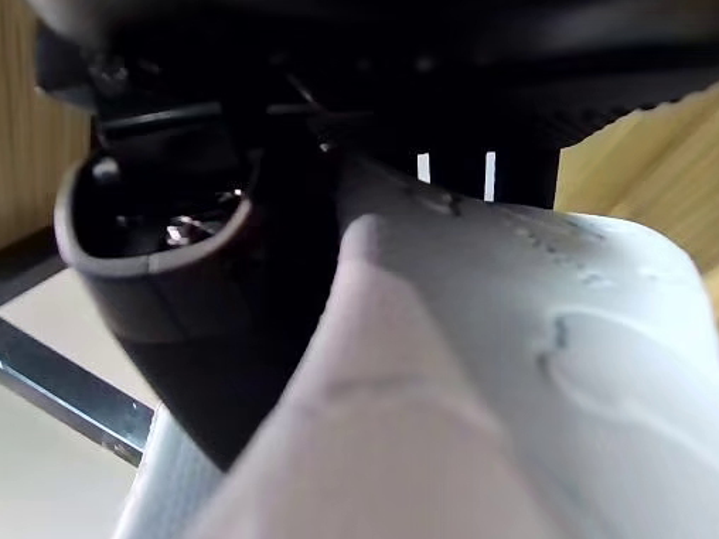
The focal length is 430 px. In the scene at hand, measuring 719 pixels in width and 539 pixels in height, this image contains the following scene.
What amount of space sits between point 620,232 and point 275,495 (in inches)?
3.12

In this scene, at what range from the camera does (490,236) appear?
0.236 ft

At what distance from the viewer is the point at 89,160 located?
0.236ft

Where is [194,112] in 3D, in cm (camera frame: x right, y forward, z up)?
(-2.3, 6.3, 2.3)

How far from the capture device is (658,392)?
0.054 meters

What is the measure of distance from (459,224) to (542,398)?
32 millimetres

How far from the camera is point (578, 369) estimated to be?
5.5 centimetres

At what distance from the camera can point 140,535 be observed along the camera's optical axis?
2.78 inches

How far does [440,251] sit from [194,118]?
4.1cm

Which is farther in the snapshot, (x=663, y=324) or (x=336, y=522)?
(x=663, y=324)

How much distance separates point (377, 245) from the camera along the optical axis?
6.7 centimetres

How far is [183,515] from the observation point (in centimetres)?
7.0

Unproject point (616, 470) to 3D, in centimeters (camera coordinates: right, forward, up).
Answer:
(3.0, 4.8, -2.4)

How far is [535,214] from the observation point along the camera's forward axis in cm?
8.1

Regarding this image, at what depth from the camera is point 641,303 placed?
2.68 inches

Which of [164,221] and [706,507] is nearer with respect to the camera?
[706,507]

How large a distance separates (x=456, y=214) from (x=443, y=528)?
0.160ft

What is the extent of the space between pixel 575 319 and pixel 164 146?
0.067 meters

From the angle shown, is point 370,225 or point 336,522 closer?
point 336,522

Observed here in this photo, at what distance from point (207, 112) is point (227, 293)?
27mm

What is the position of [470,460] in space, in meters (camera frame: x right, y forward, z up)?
(0.012, 0.047, -0.021)
